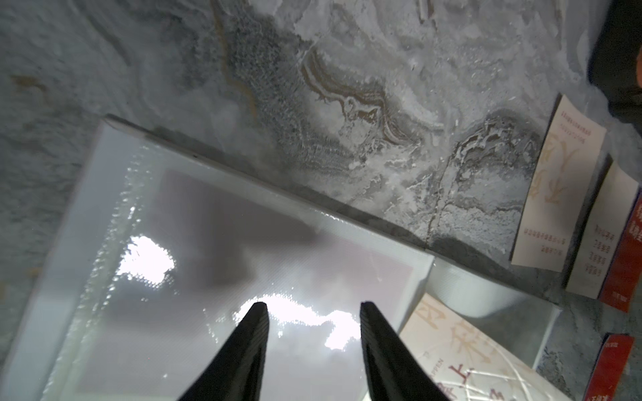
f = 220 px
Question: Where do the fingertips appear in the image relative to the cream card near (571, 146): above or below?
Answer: Below

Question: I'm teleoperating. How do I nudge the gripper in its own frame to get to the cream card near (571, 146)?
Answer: Right by 244 mm, up by 26 mm, forward by 145 mm

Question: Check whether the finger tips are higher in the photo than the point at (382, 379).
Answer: Yes

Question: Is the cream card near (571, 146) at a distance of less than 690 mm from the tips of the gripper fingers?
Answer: Yes

